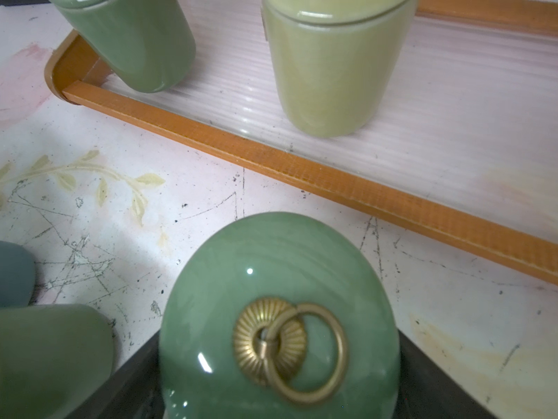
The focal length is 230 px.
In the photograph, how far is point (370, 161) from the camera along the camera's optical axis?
17.9 cm

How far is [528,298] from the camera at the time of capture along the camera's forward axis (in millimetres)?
146

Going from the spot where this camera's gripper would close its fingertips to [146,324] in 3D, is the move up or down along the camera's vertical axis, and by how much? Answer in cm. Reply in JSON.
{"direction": "down", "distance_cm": 3.0}

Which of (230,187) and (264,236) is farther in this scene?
(230,187)

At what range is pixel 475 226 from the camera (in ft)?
0.457

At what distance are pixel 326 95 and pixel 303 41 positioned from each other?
3.3 cm

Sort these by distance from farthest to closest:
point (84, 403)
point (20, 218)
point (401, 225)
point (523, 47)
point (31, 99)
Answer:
point (31, 99), point (20, 218), point (523, 47), point (401, 225), point (84, 403)

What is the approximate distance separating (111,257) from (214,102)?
15.2 cm

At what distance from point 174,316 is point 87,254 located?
17.0cm

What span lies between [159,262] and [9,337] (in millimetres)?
82

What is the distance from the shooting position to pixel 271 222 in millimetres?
86

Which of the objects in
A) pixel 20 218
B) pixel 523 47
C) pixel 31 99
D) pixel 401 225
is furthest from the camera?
pixel 31 99

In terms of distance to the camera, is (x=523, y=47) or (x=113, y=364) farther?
(x=523, y=47)

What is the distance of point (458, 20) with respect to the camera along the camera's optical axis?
19.3 cm

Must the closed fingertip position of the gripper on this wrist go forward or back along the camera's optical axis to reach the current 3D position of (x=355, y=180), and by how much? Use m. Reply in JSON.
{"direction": "forward", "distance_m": 0.061}

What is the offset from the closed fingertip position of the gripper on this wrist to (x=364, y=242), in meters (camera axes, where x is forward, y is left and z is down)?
(0.071, -0.062, -0.028)

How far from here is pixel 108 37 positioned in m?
0.155

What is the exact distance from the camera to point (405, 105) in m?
0.188

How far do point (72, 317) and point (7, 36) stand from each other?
0.386 meters

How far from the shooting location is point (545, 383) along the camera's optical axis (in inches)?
5.28

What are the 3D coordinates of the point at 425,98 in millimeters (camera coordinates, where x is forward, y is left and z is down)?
(187, -116, -82)

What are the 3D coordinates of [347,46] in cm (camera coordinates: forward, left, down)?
(10.5, -3.1, -6.8)

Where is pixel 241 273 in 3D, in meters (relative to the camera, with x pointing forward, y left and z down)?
(0.077, 0.012, 0.019)

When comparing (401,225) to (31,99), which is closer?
(401,225)

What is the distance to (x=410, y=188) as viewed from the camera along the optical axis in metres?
0.170

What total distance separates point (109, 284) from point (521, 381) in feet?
0.905

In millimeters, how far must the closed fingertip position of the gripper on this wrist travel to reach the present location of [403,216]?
101
